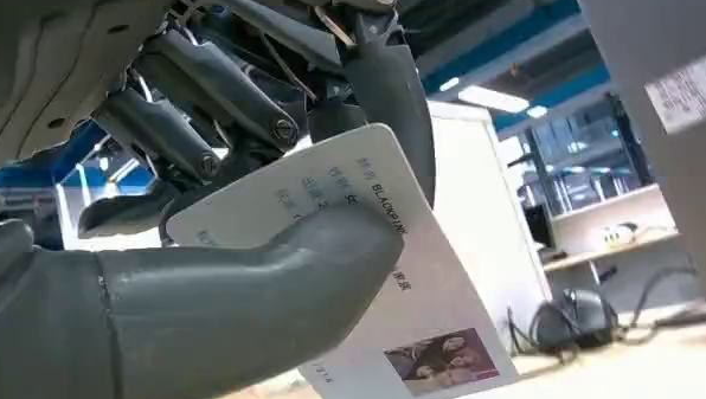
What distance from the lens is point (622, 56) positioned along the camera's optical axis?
26.9 cm

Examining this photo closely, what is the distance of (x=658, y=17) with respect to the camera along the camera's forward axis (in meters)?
0.255

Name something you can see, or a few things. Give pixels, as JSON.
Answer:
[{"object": "card", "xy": [409, 320]}]

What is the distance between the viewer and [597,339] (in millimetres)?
342

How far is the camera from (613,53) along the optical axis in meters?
0.271

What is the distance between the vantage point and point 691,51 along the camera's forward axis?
9.75 inches

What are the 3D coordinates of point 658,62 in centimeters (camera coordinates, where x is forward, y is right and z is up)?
(25.8, 15.7, 7.1)

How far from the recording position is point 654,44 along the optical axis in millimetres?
258

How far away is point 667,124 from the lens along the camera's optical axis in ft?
0.857

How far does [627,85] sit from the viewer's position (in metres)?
0.271
